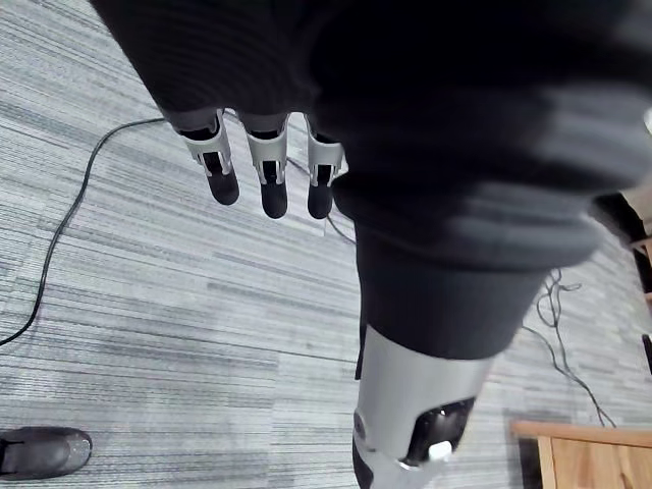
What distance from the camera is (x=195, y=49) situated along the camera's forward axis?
61 mm

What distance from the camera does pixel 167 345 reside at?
0.582m

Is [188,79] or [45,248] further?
[45,248]

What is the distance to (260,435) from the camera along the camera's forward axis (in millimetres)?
632

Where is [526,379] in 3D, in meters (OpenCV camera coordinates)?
(0.721, 0.466, 1.147)

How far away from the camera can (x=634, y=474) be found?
754 millimetres

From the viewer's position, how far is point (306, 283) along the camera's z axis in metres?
0.798

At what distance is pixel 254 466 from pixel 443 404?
2.274 ft

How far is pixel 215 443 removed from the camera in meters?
0.584

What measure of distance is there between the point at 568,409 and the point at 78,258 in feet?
5.597

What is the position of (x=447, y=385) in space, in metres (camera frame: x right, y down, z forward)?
(0.024, 0.027, 0.063)

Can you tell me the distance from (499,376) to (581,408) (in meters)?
0.590

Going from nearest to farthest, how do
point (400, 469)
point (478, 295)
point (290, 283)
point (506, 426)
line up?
point (478, 295), point (400, 469), point (290, 283), point (506, 426)

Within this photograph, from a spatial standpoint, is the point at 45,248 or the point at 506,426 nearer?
the point at 45,248

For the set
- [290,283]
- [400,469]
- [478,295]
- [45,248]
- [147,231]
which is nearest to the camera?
[478,295]

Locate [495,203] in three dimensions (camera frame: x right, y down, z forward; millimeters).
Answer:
(26, -8, 50)

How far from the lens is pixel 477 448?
92.5 cm

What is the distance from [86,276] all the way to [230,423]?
1.250ft

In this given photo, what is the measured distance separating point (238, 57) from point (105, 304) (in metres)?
0.634

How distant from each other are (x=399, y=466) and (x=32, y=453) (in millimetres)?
613

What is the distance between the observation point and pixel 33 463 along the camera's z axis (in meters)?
0.425

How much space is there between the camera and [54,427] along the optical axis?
469mm

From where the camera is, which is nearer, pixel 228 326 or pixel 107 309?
pixel 107 309
